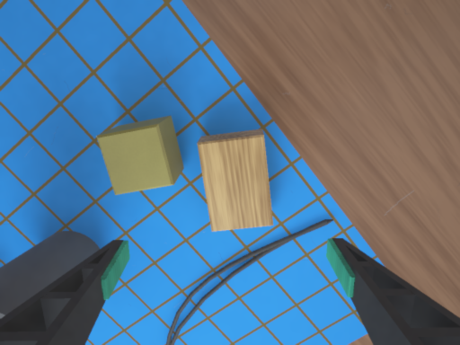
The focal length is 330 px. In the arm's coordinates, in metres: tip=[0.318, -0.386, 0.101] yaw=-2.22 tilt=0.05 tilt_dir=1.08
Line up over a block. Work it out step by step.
Block: at (235, 180)
Where the gripper would land: (232, 202)
Error right in the picture ≈ 0.002 m
Error up in the picture ≈ 0.015 m
Picture right, in the arm's axes = (cos(yaw), sin(yaw)) = (cos(-2.22), sin(-2.22)) = (-0.605, -0.797)
Picture up, in the arm's axes = (-sin(yaw), cos(yaw)) = (0.797, -0.605)
Move = error right * picture right + error up * picture up = 0.002 * (-0.605, -0.797) + 0.015 * (0.797, -0.605) = (0.011, -0.011) m
Goal = tip + move = (0.318, -0.386) + (0.011, -0.011) = (0.329, -0.397) m
Length of the move = sqrt(0.011^2 + (-0.011)^2) = 0.016 m
Already lined up (within 0.02 m)? 0.016 < 0.02, so yes
